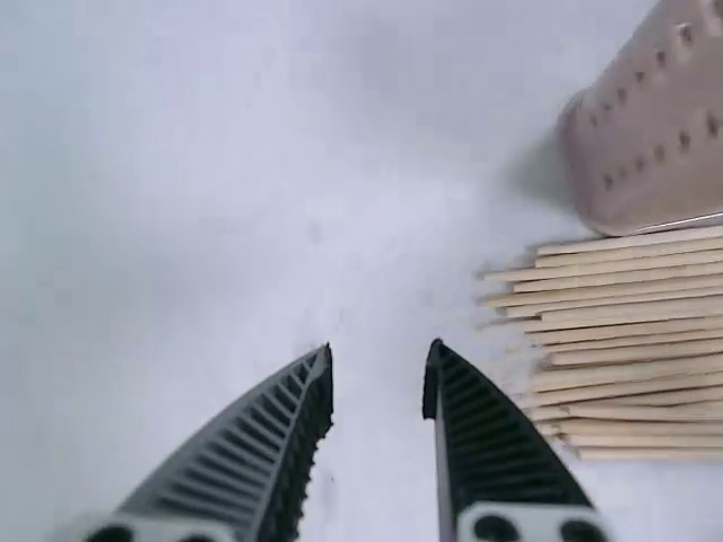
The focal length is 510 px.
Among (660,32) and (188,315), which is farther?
(188,315)

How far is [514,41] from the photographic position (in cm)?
26.8

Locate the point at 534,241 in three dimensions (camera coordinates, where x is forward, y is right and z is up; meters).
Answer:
(0.258, 0.087, 0.016)

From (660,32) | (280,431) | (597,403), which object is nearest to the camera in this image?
(280,431)

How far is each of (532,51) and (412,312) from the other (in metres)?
0.149

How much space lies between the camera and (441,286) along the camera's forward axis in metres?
0.263

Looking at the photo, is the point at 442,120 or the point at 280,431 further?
the point at 442,120

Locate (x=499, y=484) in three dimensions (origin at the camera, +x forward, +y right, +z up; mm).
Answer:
(85, 23, -35)

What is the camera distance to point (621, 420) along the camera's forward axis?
0.247 m

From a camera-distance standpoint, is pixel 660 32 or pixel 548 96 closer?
pixel 660 32

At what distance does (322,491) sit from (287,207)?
15.0cm

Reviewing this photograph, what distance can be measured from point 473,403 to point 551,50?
225 mm

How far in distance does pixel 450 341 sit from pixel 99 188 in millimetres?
212

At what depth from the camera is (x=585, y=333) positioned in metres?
0.250

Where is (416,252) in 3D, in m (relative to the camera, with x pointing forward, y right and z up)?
(0.266, 0.028, 0.011)

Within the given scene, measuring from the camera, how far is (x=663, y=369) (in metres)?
0.245

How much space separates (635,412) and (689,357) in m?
0.037

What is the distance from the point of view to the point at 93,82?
0.966ft

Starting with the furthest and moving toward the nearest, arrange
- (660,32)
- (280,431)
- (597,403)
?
(597,403) → (660,32) → (280,431)

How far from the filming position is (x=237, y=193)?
0.279 meters

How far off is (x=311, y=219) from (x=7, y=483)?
226 millimetres

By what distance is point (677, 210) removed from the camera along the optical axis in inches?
7.86

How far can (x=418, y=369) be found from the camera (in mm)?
261
